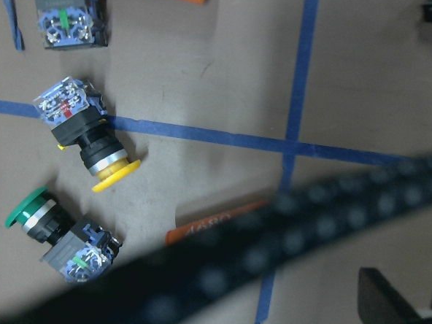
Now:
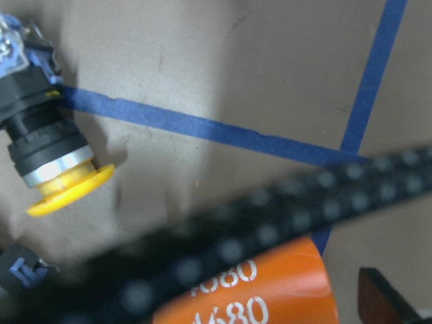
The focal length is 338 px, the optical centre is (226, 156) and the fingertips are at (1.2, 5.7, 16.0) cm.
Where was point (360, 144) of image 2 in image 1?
[298, 134]
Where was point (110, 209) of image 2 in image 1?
[141, 190]
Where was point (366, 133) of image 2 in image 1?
[301, 127]
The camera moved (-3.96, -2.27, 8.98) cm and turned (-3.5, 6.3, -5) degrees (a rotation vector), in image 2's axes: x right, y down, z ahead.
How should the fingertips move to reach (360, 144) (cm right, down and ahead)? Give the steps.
Same point in image 1: (298, 134)
Lens distortion: small
With the camera's turn undone = (298, 134) rotated by (3.5, -6.3, 5) degrees = (263, 118)
Parallax in x = 263 - 360 = -97 px
Pixels from centre = 263 - 226 = 37 px
Depth = (focal length × move right - pixels from centre × move ahead) / parallax = (338 × (-3.96) - 37 × 8.98) / (-97) = (-1338.48 - 332.26) / (-97) = -1670.74 / (-97) = 17.2 cm
Right of the camera = (x - centre x) × depth / focal length = (360 - 226) × 17.2 / 338 = 6.8 cm
Down from the camera = (y - centre y) × depth / focal length = (144 - 156) × 17.2 / 338 = -0.6 cm
From the fingertips = (right, down, depth) - fingertips = (6.8, -0.6, 17.2) - (1.2, 5.7, 16.0) = (5.6, -6.3, 1.2) cm
Between the fingers? no
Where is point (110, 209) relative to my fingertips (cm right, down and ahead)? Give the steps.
Same point in image 1: (141, 190)
Lens distortion: small
With the camera's turn undone = (141, 190) rotated by (3.5, -6.3, 5) degrees = (99, 161)
Parallax in y = 161 - 209 = -48 px
Pixels from centre = 161 - 156 = 5 px
Depth = (focal length × move down - pixels from centre × move ahead) / parallax = (338 × (-2.27) - 5 × 8.98) / (-48) = (-767.26 - 44.9) / (-48) = -812.16 / (-48) = 16.9 cm
Right of the camera = (x - centre x) × depth / focal length = (110 - 226) × 16.9 / 338 = -5.8 cm
Down from the camera = (y - centre y) × depth / focal length = (209 - 156) × 16.9 / 338 = 2.6 cm
From the fingertips = (right, down, depth) - fingertips = (-5.8, 2.6, 16.9) - (1.2, 5.7, 16.0) = (-7.0, -3.1, 0.9) cm
Between the fingers? no
